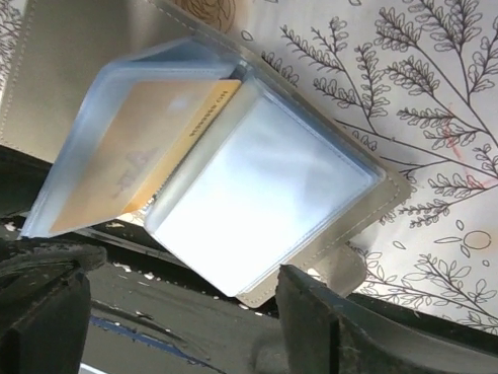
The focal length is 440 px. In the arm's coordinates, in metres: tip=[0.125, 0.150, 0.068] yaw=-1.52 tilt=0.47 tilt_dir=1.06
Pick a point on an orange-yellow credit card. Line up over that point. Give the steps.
Orange-yellow credit card: at (170, 108)
Going straight down, the gripper lands at: (238, 187)
Error right in the picture ≈ -0.018 m
Error up in the picture ≈ 0.045 m
Picture right, in the arm's axes = (cos(yaw), sin(yaw)) = (cos(-1.52), sin(-1.52)) = (0.051, -0.999)
Picture up, in the arm's axes = (-sin(yaw), cos(yaw)) = (0.999, 0.051)
Move = error right · picture right + error up · picture up = -0.018 · (0.051, -0.999) + 0.045 · (0.999, 0.051) = (0.044, 0.020) m
Goal = tip + move = (0.125, 0.150) + (0.044, 0.020) = (0.169, 0.170) m
Length of the move = √(0.044² + 0.020²) = 0.048 m
Lined up before moving (within 0.02 m)? 0.048 ≥ 0.02, so no
